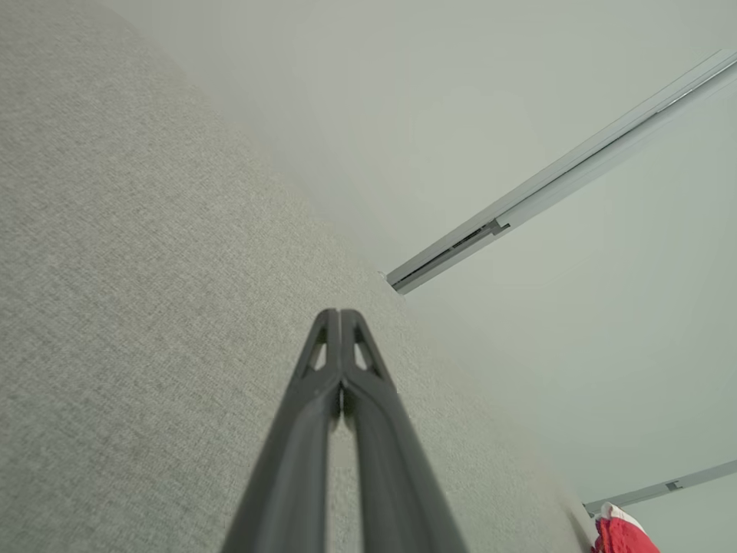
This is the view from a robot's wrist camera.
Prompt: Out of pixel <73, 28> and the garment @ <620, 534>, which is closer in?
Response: pixel <73, 28>

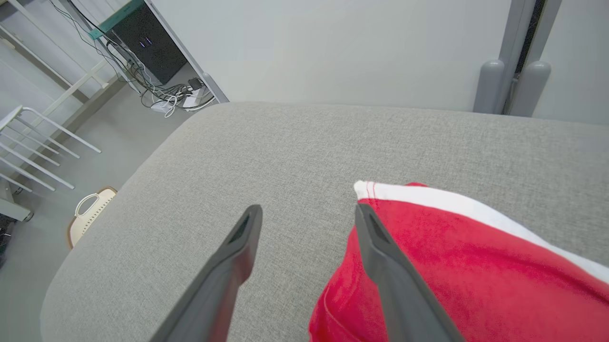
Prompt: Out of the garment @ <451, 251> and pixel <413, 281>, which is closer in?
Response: pixel <413, 281>

